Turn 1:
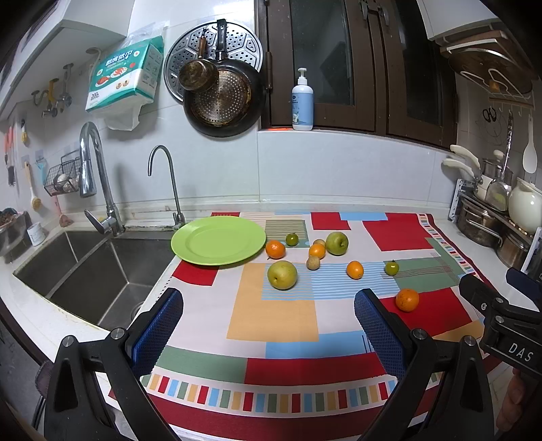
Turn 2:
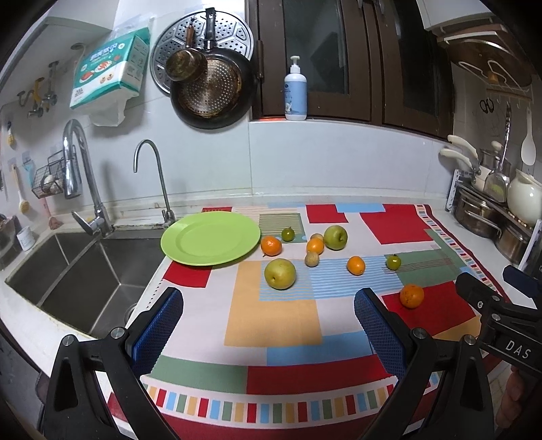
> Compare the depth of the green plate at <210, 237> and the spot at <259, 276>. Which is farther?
The green plate at <210, 237>
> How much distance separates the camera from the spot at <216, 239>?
Approximately 17.6 inches
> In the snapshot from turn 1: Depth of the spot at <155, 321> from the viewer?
Approximately 2.9 inches
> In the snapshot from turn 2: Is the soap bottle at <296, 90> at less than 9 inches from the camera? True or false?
False
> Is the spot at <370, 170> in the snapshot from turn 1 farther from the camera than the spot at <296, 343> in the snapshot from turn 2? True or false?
True
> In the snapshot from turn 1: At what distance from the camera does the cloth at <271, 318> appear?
Approximately 11.3 inches
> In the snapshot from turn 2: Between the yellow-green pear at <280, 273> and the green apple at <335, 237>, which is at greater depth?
The green apple
